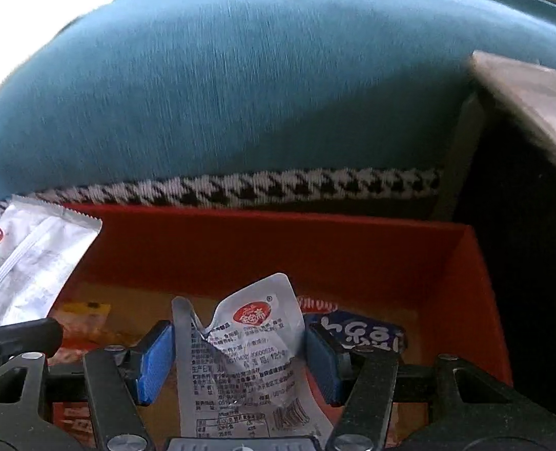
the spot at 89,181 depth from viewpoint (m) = 0.218
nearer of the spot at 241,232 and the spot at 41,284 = spot at 41,284
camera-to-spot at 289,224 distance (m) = 0.211
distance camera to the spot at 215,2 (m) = 0.239
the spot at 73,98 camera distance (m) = 0.197
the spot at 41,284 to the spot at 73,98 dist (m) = 0.124
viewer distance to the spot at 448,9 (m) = 0.248
